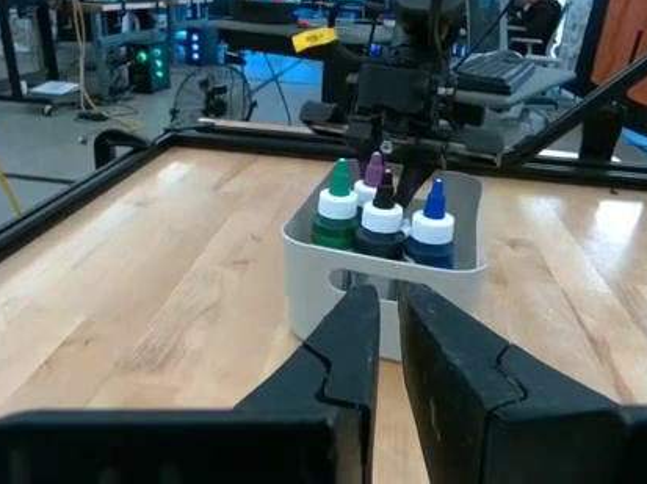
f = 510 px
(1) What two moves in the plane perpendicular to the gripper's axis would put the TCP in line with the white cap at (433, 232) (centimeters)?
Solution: right by 5.3, then down by 7.6
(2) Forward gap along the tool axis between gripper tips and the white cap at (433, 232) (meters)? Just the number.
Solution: 0.217
